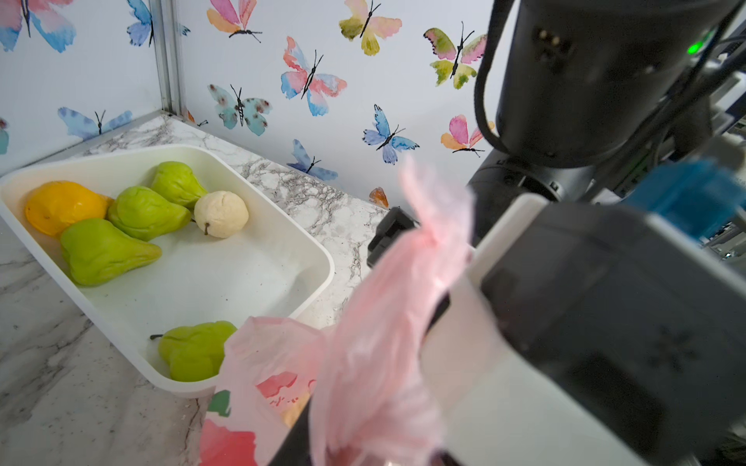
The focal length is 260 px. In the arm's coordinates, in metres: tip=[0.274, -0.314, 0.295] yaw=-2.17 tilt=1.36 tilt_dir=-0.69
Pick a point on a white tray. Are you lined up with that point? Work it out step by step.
White tray: at (262, 272)
Where the gripper would land if lowered straight down: below the image
Offset right in the image: about -0.094 m
Offset up in the image: about 0.252 m
Image right, in the arm's axes = (cos(yaw), sin(yaw)) = (cos(-2.17), sin(-2.17)) = (-0.564, -0.826)
Image up, in the arm's axes = (-sin(yaw), cos(yaw)) = (0.826, -0.564)
Move = offset right * image right + offset up * image up = -0.094 * (-0.564, -0.826) + 0.252 * (0.826, -0.564) = (0.261, -0.064) m
Target = tip + move = (0.274, -0.314) + (0.261, -0.064) = (0.535, -0.378) m
Length of the move = sqrt(0.261^2 + (-0.064)^2) = 0.269 m
Lined up (within 0.02 m)? 0.269 >= 0.02, so no
